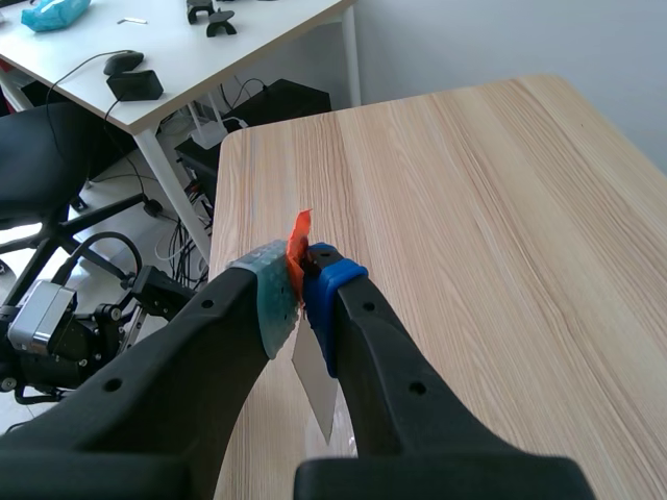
(1) How far is point (299, 77) located from point (491, 165), in cm?
Solution: Approximately 99.3 cm.
(2) please estimate depth for point (491, 165)
I need it in cm.
Solution: Close to 57.3 cm.
(3) Point (437, 82) further away than point (299, 77)?
Solution: no
(4) Is point (15, 328) farther from the camera than point (113, 350), or is it the other way around?
Solution: Farther: point (113, 350)
